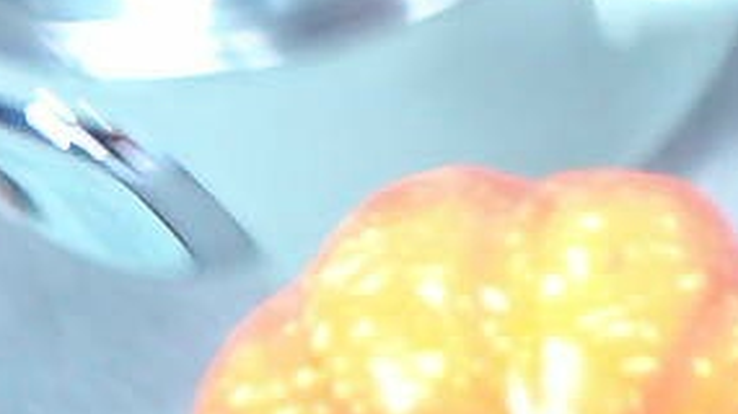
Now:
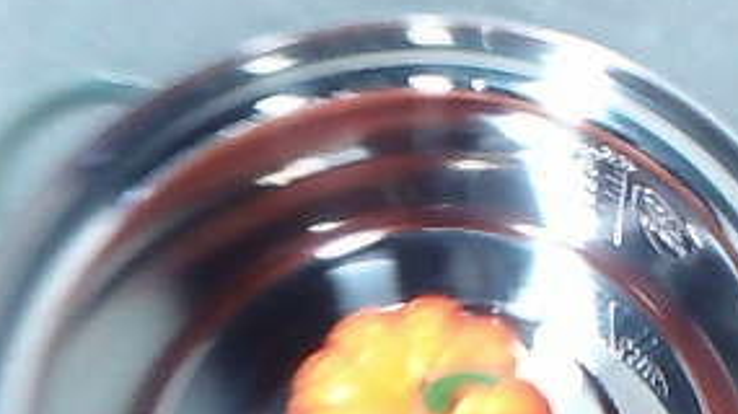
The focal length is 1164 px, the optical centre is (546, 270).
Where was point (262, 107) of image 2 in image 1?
out of view
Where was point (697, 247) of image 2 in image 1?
out of view
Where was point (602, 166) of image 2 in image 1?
out of view
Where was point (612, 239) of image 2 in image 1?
out of view
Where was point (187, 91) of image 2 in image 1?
out of view
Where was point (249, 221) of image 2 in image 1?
out of view
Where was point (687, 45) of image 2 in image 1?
out of view
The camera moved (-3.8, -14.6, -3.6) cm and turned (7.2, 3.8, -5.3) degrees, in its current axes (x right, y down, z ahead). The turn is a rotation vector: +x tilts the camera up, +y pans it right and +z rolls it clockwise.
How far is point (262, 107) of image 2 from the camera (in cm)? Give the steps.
Match in image 1: out of view, so can't triangulate
Depth by eye ~ 35.7 cm
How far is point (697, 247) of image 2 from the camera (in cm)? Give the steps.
Match in image 1: out of view, so can't triangulate
Depth by eye ~ 34.5 cm
